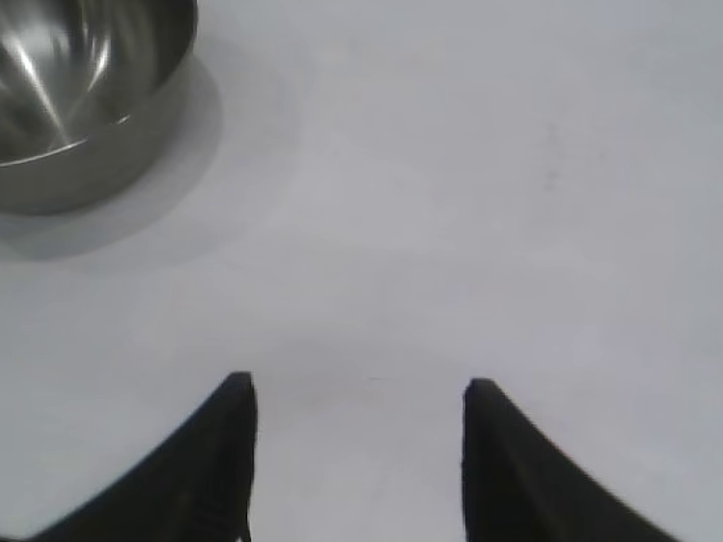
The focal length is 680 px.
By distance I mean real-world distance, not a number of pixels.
Query: Measure the straight-line distance from the spot at <543, 232> to the spot at <144, 538>.
Result: About 0.362 meters
Query: how far between the spot at <173, 369> and the spot at <132, 57>
Result: About 0.233 meters
Query: What's the distance from my viewpoint to the spot at <68, 374>?
Result: About 0.355 meters
